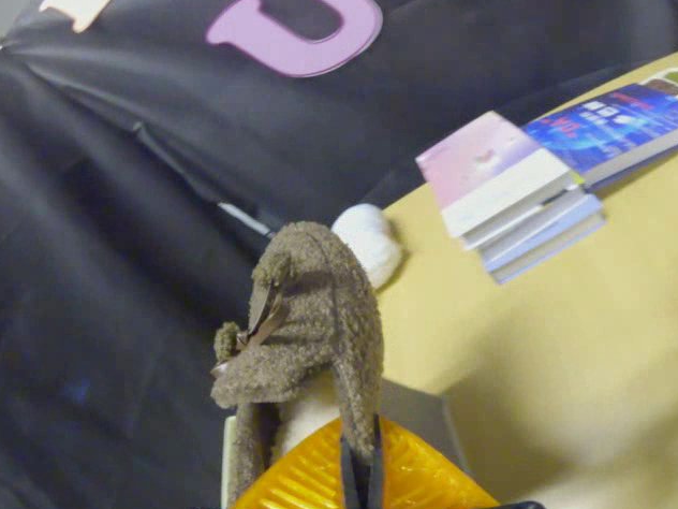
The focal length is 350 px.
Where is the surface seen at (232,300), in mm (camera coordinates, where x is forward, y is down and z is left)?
(733, 109, 232)

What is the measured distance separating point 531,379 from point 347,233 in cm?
35.1

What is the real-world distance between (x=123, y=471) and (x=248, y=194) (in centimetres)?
74.0

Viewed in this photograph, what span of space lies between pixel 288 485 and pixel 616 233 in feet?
1.32

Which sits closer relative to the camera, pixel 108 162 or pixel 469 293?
pixel 469 293

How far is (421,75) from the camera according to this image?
621 millimetres

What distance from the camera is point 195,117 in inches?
28.51

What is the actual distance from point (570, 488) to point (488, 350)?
0.627 feet

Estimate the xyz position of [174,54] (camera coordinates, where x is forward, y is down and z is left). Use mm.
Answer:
(587, -511, 366)

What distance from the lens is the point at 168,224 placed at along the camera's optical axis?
70.5cm

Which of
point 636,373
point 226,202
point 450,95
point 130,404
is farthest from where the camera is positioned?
point 226,202

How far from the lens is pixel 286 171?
0.81 meters

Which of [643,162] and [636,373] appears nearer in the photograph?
[636,373]

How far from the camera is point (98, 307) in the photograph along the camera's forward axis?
0.50 meters

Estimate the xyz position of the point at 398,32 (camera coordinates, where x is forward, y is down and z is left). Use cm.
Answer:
(54.7, -49.9, -10.1)

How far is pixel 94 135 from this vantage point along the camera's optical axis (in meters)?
0.63

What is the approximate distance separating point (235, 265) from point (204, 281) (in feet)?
0.34

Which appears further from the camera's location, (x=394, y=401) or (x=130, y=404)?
(x=130, y=404)

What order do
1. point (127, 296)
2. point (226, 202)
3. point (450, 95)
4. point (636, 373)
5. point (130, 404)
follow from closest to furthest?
point (636, 373) < point (130, 404) < point (127, 296) < point (450, 95) < point (226, 202)

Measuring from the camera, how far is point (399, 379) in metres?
0.40

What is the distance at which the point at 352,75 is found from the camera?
639 millimetres

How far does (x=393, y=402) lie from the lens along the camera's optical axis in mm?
259

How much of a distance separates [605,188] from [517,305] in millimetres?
213
